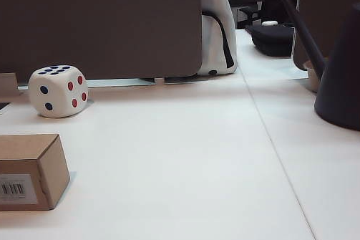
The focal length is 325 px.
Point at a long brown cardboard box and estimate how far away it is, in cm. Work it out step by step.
Location: (3, 171)
Opposite edges: (6, 135), (7, 210)
Apparent span = sqrt((7 - 6)^2 + (210 - 135)^2) = 75 px
Physical span ≈ 8.9 cm
Depth = focal length * physical span / apparent span = 325 * 8.9 / 75 = 38.6 cm
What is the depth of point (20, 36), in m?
0.718
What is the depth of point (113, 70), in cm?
74.7
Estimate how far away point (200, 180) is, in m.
0.413
